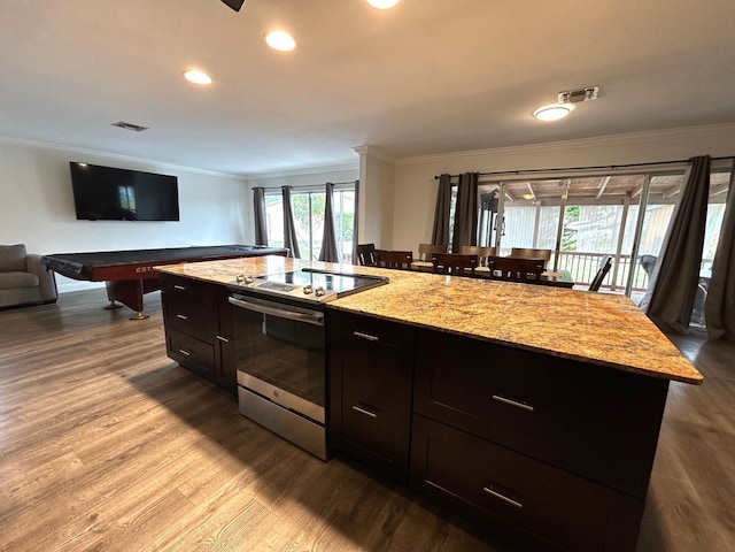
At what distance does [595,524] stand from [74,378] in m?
3.28

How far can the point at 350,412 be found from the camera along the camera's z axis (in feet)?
4.76

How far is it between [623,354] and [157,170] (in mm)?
7332

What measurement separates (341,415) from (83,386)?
6.88 ft

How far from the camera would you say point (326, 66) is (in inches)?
85.3

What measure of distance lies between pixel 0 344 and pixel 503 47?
16.3 feet

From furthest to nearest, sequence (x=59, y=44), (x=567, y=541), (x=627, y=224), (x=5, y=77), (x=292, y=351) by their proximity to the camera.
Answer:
(x=627, y=224)
(x=5, y=77)
(x=59, y=44)
(x=292, y=351)
(x=567, y=541)

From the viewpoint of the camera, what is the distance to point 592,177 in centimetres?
398

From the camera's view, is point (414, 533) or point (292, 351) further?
point (292, 351)

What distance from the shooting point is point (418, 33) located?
1791mm

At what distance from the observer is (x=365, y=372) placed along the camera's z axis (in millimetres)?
1363

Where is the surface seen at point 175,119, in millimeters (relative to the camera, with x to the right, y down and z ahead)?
(-2127, -1733, 3328)

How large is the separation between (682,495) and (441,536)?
1.21 metres

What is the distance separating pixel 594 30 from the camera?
173cm

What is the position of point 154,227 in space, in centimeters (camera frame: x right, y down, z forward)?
(-419, -96, 592)

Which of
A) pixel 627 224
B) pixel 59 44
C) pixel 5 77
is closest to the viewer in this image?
pixel 59 44

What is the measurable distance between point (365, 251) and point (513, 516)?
9.27ft

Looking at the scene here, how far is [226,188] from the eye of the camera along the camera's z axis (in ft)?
23.5

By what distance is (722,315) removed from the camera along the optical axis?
3.45m

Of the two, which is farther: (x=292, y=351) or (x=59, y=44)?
(x=59, y=44)

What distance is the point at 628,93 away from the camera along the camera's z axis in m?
2.50

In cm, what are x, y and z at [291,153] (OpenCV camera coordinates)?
(-125, -201, 494)

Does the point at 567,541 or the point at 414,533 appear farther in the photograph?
the point at 414,533
